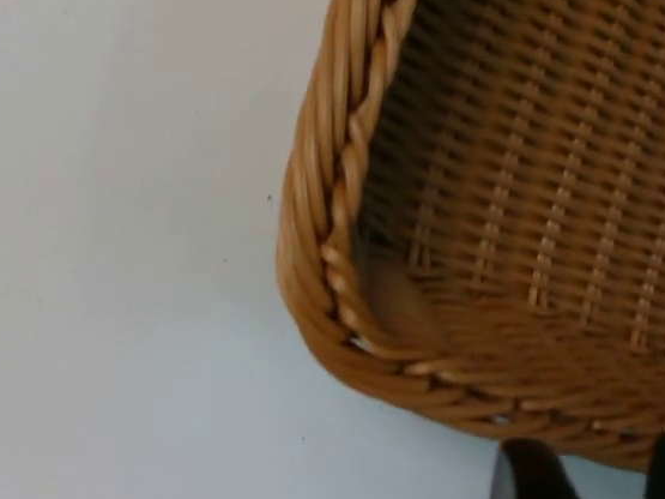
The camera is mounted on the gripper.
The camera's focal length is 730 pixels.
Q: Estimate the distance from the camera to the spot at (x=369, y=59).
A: Depth: 0.166 metres.
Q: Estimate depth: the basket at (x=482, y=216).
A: The camera is 0.228 metres from the basket at (x=482, y=216).
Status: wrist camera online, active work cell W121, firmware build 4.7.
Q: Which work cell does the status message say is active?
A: The active work cell is W121.
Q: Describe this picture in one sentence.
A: A brown wicker basket with a braided rim sits on a pale surface, with dark gripper tips showing at the bottom right edge.
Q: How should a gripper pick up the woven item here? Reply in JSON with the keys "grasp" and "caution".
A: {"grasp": "Close the jaws over the braided rim, with one on the inside and one on the outside.", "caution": "Grip firmly but gently so the woven strands don't bend or snap."}
